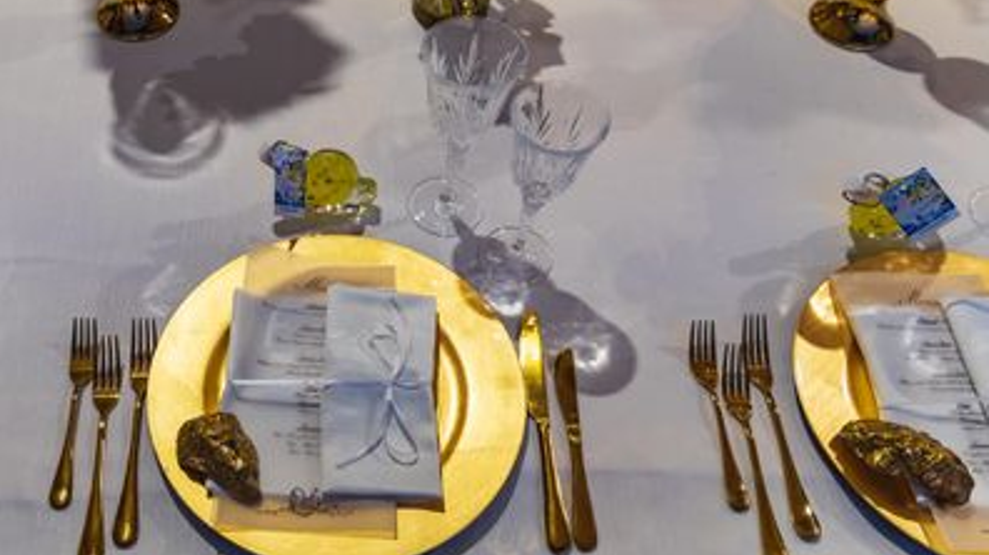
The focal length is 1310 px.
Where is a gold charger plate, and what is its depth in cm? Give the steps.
Position in the image: (458, 406)
Endpoints: (153, 381), (523, 421)
Apparent span = √((523 − 153)² + (421 − 381)²) = 372 px
Actual span ≈ 31.7 cm
Distance from the camera = focal length × actual span ÷ apparent span = 1310 × 31.7 ÷ 372 = 111.6 cm
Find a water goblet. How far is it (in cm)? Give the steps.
Position in the image: (463, 111)
Endpoints: (438, 233), (483, 18)
Apparent span = √((483 − 438)² + (233 − 18)²) = 220 px
Actual span ≈ 21.0 cm
Distance from the camera = focal length × actual span ÷ apparent span = 1310 × 21.0 ÷ 220 = 125.0 cm
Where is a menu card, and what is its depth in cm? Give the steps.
Position in the image: (290, 396)
Endpoints: (283, 251), (300, 531)
Apparent span = √((300 − 283)² + (531 − 251)²) = 281 px
Actual span ≈ 23.7 cm
Distance from the camera = focal length × actual span ÷ apparent span = 1310 × 23.7 ÷ 281 = 110.5 cm
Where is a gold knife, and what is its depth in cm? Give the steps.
Position in the image: (543, 423)
Endpoints: (525, 313), (560, 553)
Apparent span = √((560 − 525)² + (553 − 313)²) = 243 px
Actual span ≈ 21.1 cm
Distance from the camera = focal length × actual span ÷ apparent span = 1310 × 21.1 ÷ 243 = 113.7 cm
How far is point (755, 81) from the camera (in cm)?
141.0
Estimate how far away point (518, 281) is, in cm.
122.6
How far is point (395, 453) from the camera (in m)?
1.065
